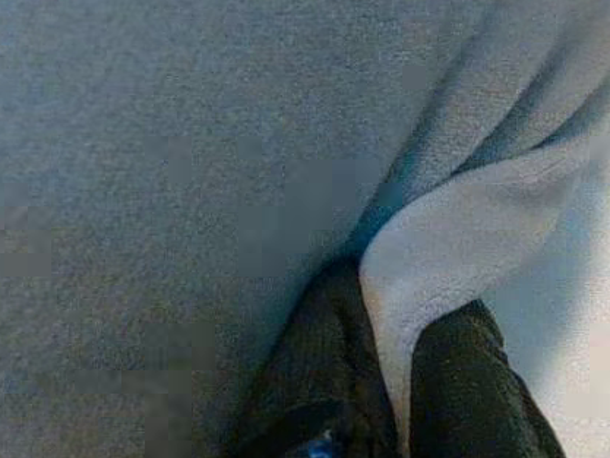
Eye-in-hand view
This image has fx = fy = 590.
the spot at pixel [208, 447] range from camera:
70 mm
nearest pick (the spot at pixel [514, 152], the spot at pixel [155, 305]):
The spot at pixel [155, 305]
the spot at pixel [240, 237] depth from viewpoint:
70 mm
